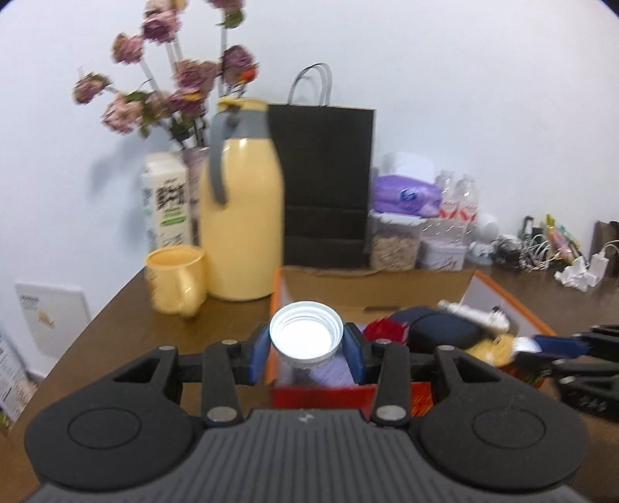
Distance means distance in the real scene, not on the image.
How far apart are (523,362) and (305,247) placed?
0.443 m

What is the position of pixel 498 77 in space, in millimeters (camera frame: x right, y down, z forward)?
(525, -497, 544)

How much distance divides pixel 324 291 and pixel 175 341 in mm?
222

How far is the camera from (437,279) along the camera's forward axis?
1.402 ft

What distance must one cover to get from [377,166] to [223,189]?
394 mm

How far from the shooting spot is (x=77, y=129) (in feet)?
1.780

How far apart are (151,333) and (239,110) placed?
13.35 inches

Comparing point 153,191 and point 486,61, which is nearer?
point 153,191

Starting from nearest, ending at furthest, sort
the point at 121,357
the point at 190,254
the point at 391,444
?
the point at 391,444, the point at 121,357, the point at 190,254

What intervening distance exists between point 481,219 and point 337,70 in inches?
20.09

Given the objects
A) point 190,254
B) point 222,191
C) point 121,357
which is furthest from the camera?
point 190,254

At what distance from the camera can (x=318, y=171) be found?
0.533m

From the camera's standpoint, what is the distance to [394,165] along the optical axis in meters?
0.575

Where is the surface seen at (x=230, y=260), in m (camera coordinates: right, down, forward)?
(-0.115, 0.003, 0.426)

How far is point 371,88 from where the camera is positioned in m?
0.568

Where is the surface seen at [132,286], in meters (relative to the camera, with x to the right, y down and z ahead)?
(-0.322, 0.052, 0.463)

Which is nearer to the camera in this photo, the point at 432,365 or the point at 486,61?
the point at 432,365

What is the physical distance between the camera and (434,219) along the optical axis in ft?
2.087

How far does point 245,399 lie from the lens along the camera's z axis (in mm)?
263

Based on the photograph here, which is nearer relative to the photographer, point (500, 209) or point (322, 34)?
point (322, 34)

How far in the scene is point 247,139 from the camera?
0.388 metres

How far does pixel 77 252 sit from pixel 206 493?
92.0 cm

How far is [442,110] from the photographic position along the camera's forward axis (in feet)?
1.923
